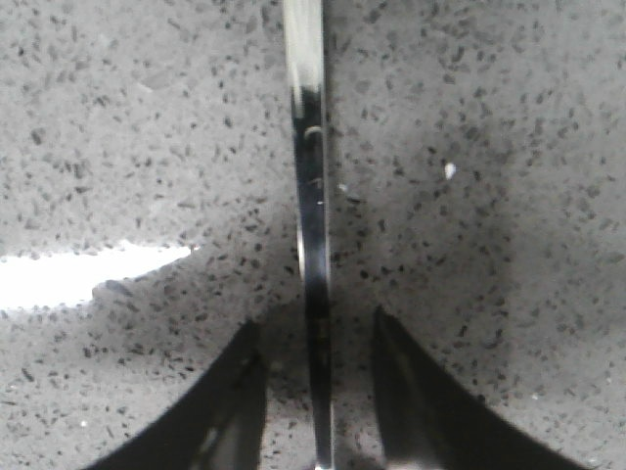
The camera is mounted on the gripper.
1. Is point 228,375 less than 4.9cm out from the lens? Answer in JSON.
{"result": false}
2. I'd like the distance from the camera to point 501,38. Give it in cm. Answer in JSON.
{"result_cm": 11.4}
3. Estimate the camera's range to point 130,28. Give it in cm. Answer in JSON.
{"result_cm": 10.8}
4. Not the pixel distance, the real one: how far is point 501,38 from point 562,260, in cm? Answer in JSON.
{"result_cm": 5.8}
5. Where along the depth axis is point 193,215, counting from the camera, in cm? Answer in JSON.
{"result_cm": 11.7}
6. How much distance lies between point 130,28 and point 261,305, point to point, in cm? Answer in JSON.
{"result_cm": 7.1}
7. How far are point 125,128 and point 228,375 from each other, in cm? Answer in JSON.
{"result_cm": 6.2}
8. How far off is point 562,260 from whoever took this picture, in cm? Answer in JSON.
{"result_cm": 12.6}
